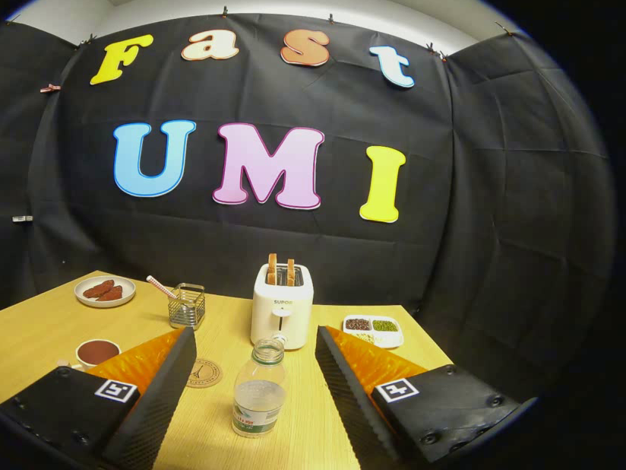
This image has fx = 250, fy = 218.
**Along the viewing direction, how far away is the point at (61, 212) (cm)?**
About 63.6 centimetres.

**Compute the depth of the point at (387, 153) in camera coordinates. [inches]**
About 32.8 inches.

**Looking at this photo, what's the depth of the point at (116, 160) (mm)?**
About 655 millimetres.

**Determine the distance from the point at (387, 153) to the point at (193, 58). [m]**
About 0.867 metres.

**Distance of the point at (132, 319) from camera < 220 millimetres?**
No.

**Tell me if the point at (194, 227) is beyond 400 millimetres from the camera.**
Yes.

